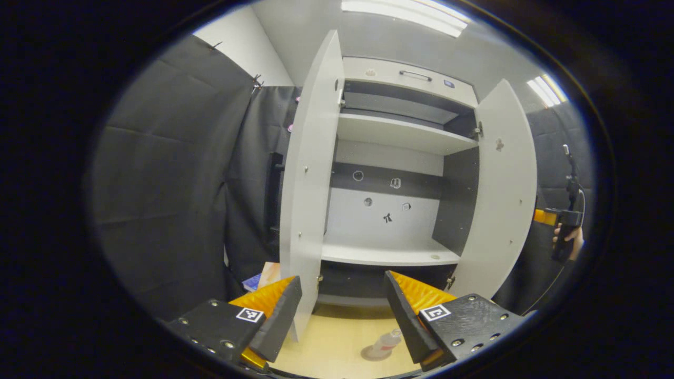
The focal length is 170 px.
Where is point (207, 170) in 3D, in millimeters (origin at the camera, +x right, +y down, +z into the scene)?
(-700, -135, 703)

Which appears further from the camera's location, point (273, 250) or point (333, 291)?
point (273, 250)

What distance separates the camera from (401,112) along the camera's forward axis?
0.651m

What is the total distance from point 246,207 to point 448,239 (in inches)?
41.89

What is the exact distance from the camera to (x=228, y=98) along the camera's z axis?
2.415 ft

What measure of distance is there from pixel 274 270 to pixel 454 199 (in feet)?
2.961

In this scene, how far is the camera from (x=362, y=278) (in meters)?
0.650

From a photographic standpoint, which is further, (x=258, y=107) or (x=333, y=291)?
(x=258, y=107)

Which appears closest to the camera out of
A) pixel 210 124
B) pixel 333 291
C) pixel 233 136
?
pixel 333 291

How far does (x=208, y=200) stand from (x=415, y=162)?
1075 mm

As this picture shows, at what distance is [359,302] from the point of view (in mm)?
480

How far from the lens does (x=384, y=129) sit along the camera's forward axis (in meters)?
0.512

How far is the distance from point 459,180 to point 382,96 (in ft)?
1.593

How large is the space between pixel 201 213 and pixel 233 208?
0.747 feet

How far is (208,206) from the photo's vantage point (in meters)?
0.724

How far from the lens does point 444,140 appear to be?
0.486 meters

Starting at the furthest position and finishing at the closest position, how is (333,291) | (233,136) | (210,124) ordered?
(233,136) > (210,124) > (333,291)

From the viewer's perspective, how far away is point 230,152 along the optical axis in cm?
87.0

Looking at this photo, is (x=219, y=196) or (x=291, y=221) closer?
(x=291, y=221)

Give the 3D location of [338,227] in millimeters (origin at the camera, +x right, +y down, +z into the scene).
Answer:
(6, 183, 762)

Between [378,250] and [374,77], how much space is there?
2.278 ft

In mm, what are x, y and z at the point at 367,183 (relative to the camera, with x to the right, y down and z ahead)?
(135, -44, 729)

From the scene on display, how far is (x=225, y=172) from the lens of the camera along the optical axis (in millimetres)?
848
